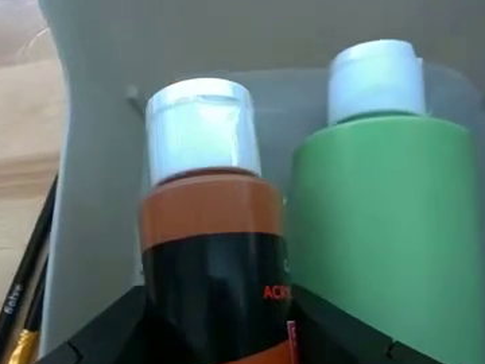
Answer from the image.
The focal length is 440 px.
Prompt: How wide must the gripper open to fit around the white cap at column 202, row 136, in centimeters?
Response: 2.5 centimeters.

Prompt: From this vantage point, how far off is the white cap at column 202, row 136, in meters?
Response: 0.095 meters.

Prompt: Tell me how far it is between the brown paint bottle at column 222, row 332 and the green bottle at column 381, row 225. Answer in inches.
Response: 2.3 inches.

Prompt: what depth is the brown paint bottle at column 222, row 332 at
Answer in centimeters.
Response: 8.4 centimeters.

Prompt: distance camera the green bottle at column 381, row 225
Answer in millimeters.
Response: 115 millimeters.

